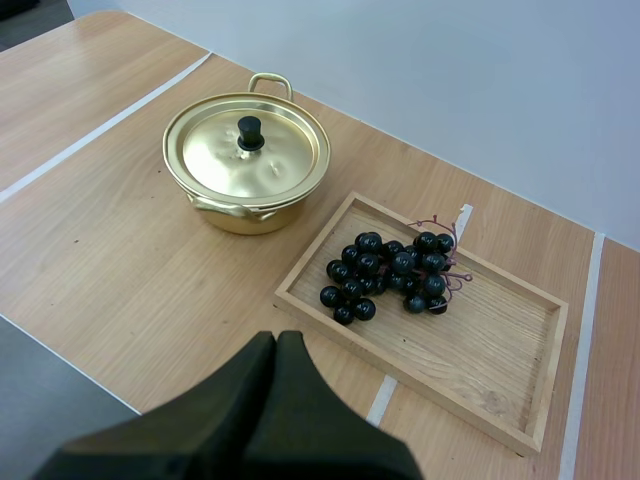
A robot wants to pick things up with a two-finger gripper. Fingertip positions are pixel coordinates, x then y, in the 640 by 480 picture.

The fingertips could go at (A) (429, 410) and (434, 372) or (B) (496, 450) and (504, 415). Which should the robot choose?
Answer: A

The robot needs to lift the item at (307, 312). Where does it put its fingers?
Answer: [[388, 383], [402, 354]]

